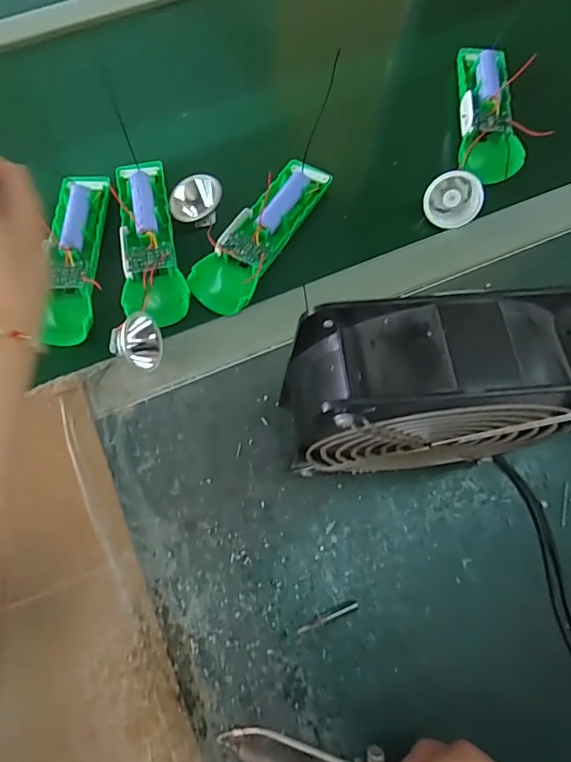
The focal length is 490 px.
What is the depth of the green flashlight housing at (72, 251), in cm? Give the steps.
Edge pixels: (84, 176), (62, 346)
Physical size ≈ 14.2 cm
Apparent size = √((84 − 62)² + (346 − 176)²) = 171 px
Distance = focal length × physical size / apparent size = 490 × 14.2 / 171 = 40.7 cm
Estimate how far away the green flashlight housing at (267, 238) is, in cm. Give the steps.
Edge pixels: (304, 163), (204, 307)
Physical size ≈ 14.7 cm
Apparent size = √((304 − 204)² + (307 − 163)²) = 175 px
Distance = focal length × physical size / apparent size = 490 × 14.7 / 175 = 41.2 cm
